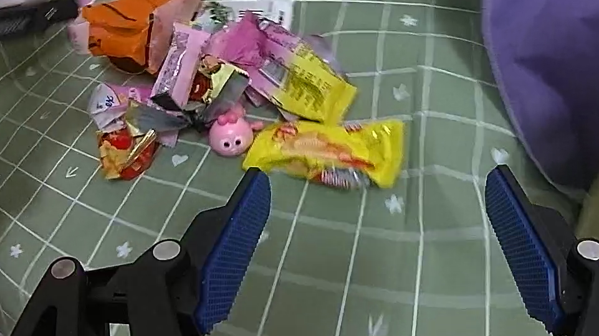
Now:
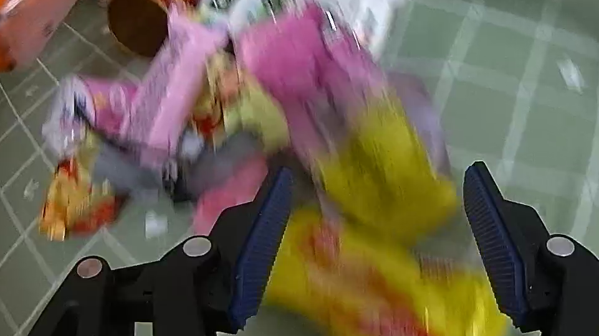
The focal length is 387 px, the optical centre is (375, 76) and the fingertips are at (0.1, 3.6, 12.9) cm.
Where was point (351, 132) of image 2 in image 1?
[290, 72]
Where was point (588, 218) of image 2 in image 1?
[429, 85]
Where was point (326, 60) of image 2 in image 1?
[265, 40]
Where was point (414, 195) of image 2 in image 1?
[335, 92]
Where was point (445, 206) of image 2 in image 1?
[351, 95]
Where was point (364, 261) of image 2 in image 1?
[314, 131]
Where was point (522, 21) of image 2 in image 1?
out of view
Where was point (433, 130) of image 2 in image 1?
[333, 62]
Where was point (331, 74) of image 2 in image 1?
[270, 47]
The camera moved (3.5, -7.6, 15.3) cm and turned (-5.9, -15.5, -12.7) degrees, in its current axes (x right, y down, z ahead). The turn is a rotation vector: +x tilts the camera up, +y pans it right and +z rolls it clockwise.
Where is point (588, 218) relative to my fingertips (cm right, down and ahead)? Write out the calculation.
Match in image 1: (429, 85)
Lens distortion: too large to triangulate
Depth ~ 15.8 cm
Right of the camera ~ 10.3 cm
Down from the camera ~ 6.9 cm
Offset = (right, down, depth) - fingertips = (10.3, 6.9, 15.8) - (0.1, 3.6, 12.9) = (10.2, 3.3, 2.9) cm
Between the fingers? no
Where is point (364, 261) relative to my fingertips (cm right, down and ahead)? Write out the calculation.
Match in image 1: (314, 131)
Lens distortion: too large to triangulate
Depth ~ 15.5 cm
Right of the camera ~ -0.5 cm
Down from the camera ~ 8.0 cm
Offset = (right, down, depth) - fingertips = (-0.5, 8.0, 15.5) - (0.1, 3.6, 12.9) = (-0.6, 4.4, 2.6) cm
Between the fingers? no
